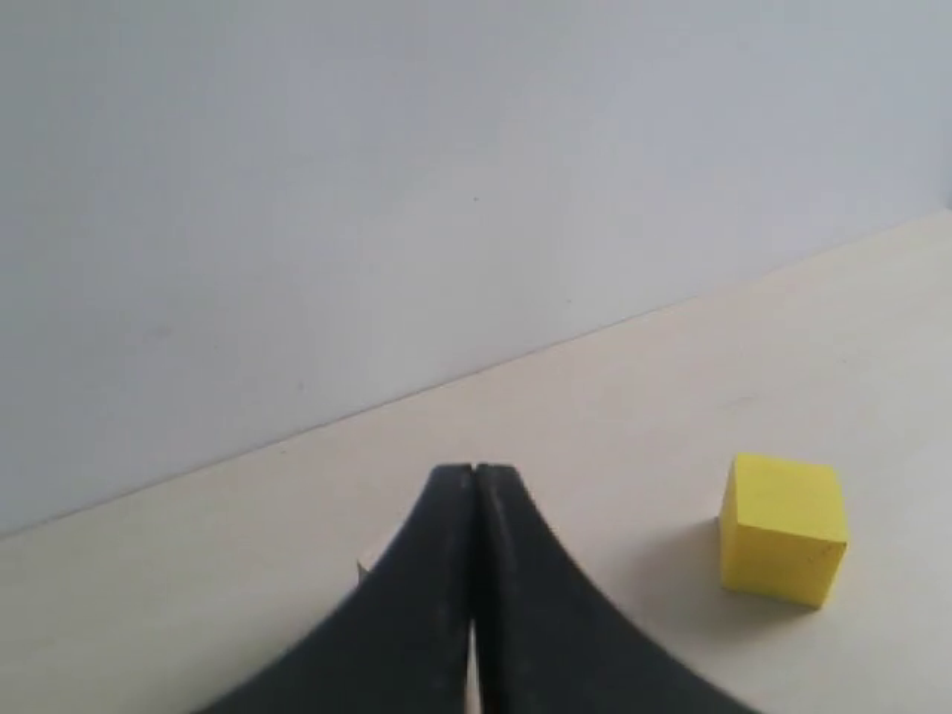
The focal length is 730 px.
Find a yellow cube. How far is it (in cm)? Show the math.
Location: (784, 536)
Endpoints: (770, 595), (797, 463)
Apparent size = √((797 - 770)² + (595 - 463)²) = 135 px
Real size ≈ 8.3 cm
Depth = focal length × real size / apparent size = 730 × 8.3 / 135 = 44.9 cm
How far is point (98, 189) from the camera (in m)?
0.42
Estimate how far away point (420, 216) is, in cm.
53.2
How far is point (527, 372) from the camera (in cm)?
64.3
